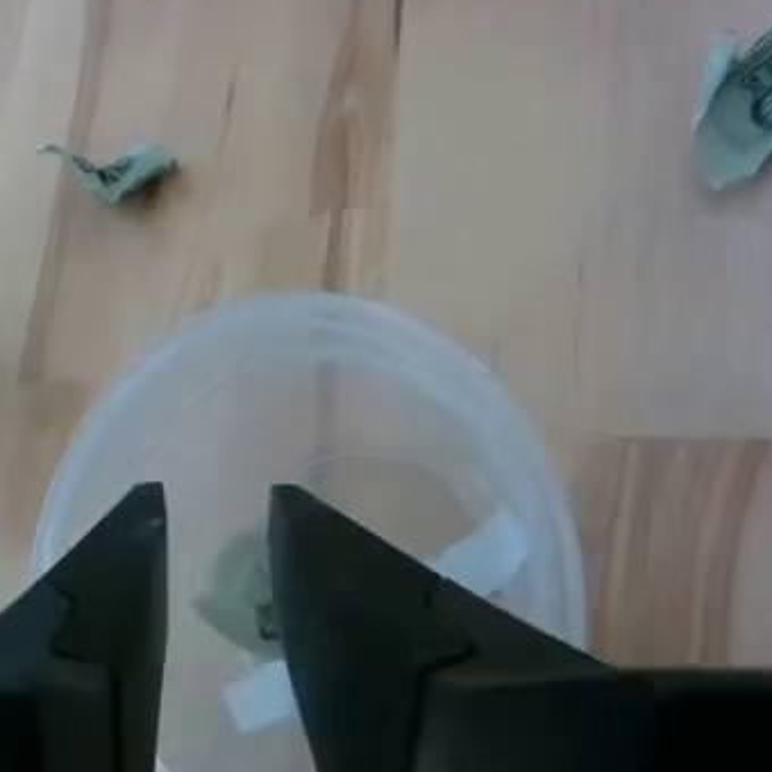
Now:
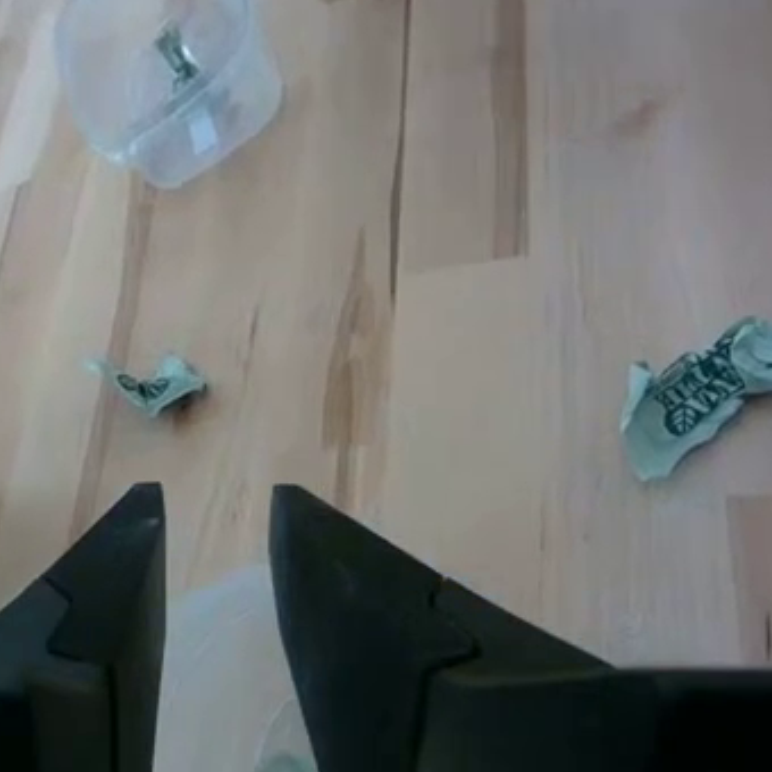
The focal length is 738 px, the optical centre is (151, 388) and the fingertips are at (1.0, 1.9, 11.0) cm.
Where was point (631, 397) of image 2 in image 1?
[708, 81]
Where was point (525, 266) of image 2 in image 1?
out of view
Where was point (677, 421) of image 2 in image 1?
[769, 108]
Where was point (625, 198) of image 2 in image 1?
out of view
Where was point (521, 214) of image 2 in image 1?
out of view
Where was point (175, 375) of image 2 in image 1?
[140, 155]
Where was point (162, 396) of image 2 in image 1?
[124, 178]
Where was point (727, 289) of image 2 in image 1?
out of view
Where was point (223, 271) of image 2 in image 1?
[195, 45]
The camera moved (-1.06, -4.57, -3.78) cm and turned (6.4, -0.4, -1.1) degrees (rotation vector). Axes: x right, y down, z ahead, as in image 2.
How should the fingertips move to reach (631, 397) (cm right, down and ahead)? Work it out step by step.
Same point in image 1: (708, 81)
Lens distortion: small
With the camera's turn undone = (708, 81) rotated by (-6.4, 0.4, 1.1) degrees = (700, 183)
Disparity in y = 183 - 397 = -214 px
Pixels from centre = 183 - 388 = -205 px
Depth = (focal length * move down - pixels from centre * move ahead) / disparity = (738 * (-4.57) - (-205) * (-3.78)) / (-214) = (-3372.66 - 774.9) / (-214) = -4147.56 / (-214) = 19.4 cm
Right of the camera: about 12.8 cm
Down from the camera: about 0.2 cm
From the fingertips = (right, down, depth) - fingertips = (12.8, 0.2, 19.4) - (1.0, 1.9, 11.0) = (11.8, -1.7, 8.4) cm
Between the fingers? no
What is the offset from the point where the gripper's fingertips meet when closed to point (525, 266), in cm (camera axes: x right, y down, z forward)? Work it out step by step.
Same point in image 1: out of view, so can't triangulate
Depth by eye: about 23.4 cm
Right of the camera = (x - centre x) * depth / focal length = (525 - 151) * 23.4 / 738 = 11.9 cm
Down from the camera = (y - centre y) * depth / focal length = (266 - 388) * 23.4 / 738 = -3.9 cm
From the fingertips = (right, down, depth) - fingertips = (11.9, -3.9, 23.4) - (1.0, 1.9, 11.0) = (10.9, -5.8, 12.4) cm
Between the fingers? no
